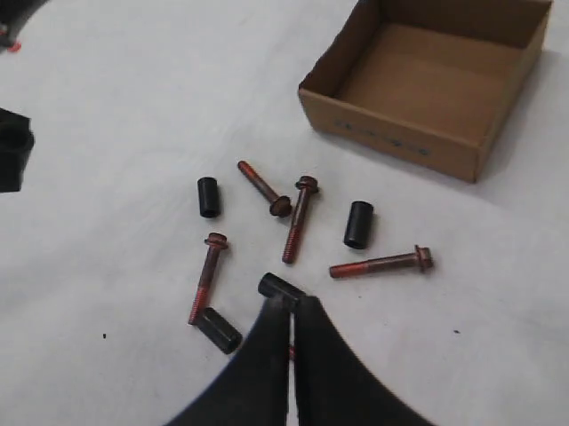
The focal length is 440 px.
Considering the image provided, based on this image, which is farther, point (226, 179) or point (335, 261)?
point (226, 179)

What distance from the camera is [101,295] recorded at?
381 millimetres

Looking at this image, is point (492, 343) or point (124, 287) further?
point (124, 287)

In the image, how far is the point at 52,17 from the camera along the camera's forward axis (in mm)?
608

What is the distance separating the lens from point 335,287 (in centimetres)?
32.6

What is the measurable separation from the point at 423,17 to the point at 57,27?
480mm

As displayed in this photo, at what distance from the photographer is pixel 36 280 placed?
408mm

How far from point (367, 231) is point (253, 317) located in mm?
109

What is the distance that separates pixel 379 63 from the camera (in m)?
0.41

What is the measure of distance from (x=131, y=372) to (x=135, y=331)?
0.03m

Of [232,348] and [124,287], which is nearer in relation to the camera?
[232,348]

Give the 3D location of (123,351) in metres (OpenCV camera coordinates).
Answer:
(-0.133, 0.127, 0.352)

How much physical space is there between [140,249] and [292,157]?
6.29 inches

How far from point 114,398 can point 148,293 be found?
82 millimetres

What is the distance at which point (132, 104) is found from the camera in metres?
0.48

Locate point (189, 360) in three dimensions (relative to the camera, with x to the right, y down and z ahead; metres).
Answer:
(-0.075, 0.128, 0.333)

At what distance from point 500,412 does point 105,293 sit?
31.4cm

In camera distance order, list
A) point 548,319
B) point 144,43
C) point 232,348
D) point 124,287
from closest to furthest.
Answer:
point 548,319 < point 232,348 < point 124,287 < point 144,43

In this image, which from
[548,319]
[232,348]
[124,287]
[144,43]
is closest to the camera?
[548,319]

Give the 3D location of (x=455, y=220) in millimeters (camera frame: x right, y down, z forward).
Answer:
(124, 20, 323)

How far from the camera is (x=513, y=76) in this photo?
0.31 meters

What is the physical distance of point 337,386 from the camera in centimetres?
7.2

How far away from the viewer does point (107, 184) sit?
0.44 metres
